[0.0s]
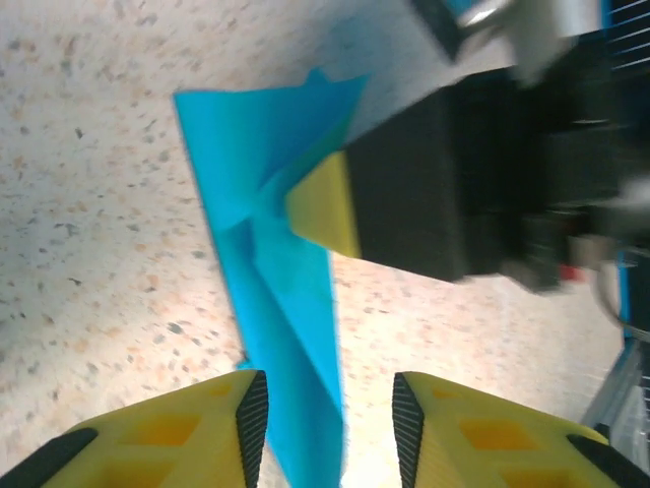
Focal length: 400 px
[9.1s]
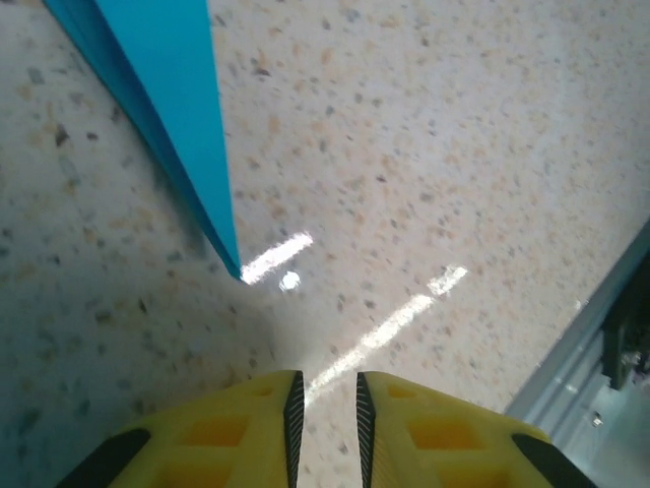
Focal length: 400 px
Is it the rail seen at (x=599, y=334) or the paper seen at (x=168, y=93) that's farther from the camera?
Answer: rail
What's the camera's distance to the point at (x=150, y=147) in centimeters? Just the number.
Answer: 7.2
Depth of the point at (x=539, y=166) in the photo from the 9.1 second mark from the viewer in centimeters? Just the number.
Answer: 16.7
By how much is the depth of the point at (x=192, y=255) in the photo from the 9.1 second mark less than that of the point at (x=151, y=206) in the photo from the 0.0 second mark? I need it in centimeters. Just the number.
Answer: 4.9
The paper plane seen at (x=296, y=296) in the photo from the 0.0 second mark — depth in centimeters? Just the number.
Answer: 16.3
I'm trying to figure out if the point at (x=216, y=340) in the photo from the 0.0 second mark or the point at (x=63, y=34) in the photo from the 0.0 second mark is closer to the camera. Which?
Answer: point at (x=63, y=34) in the photo from the 0.0 second mark
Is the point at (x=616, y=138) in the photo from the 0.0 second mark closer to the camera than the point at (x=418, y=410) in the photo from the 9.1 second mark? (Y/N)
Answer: N
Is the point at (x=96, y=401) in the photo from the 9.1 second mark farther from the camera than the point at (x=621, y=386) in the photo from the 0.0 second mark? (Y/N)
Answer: N
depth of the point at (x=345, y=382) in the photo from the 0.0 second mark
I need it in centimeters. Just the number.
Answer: 18.8
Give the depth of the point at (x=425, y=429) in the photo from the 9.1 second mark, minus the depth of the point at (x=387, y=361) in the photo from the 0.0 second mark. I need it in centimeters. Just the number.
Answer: -14.0
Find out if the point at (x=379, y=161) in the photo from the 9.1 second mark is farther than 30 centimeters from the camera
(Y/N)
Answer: N
